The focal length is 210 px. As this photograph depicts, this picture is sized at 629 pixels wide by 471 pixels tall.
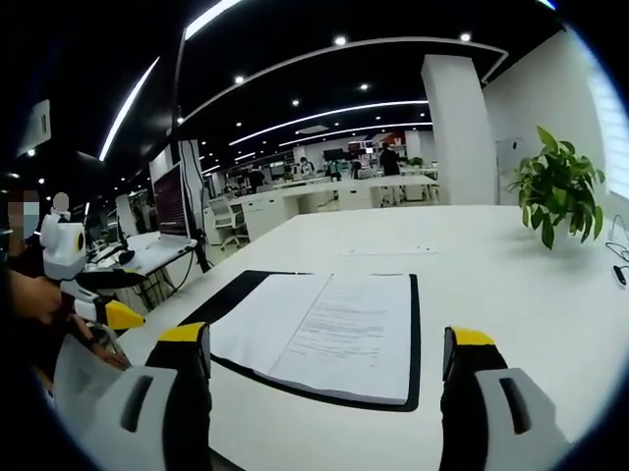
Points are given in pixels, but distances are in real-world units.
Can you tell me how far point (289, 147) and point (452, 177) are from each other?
476.0 centimetres

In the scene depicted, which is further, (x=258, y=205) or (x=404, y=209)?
(x=258, y=205)

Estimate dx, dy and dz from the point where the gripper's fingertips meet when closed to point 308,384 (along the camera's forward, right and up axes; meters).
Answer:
(0.091, -0.023, -0.120)

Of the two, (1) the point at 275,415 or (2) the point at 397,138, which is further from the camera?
(2) the point at 397,138

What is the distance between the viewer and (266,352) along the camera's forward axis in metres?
0.28

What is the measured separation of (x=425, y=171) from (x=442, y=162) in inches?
92.24

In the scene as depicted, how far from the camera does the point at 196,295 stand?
49.4 centimetres

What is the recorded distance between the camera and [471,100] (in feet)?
5.61

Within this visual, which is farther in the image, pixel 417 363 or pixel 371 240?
pixel 371 240

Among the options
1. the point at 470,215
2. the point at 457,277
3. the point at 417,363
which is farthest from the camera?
the point at 470,215

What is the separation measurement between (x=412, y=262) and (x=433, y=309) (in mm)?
193

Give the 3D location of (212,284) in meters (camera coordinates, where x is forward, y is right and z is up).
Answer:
(0.554, -0.332, -0.131)

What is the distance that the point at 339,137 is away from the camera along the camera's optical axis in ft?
18.75

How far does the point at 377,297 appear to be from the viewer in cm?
37.3

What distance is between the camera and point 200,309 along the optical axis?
427 millimetres

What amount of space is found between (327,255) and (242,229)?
3.06 m

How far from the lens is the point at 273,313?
0.38 metres

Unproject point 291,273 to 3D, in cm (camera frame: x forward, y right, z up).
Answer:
(55.2, -8.5, -8.8)

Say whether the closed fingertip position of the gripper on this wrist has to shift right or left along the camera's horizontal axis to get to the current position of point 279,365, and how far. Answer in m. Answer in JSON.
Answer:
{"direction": "left", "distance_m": 0.066}

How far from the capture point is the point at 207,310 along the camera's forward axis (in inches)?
16.57

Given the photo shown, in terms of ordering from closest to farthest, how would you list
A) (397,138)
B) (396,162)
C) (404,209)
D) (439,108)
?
(404,209), (439,108), (396,162), (397,138)

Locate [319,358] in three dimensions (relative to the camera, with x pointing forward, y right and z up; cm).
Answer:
(25.8, -0.4, -16.6)

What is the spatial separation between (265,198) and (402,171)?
354.5cm

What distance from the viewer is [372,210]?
110.0 cm

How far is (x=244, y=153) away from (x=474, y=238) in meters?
6.28

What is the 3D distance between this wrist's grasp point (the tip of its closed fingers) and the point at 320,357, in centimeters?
17.0

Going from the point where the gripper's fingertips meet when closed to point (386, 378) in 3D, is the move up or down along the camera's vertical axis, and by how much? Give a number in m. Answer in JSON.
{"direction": "down", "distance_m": 0.108}
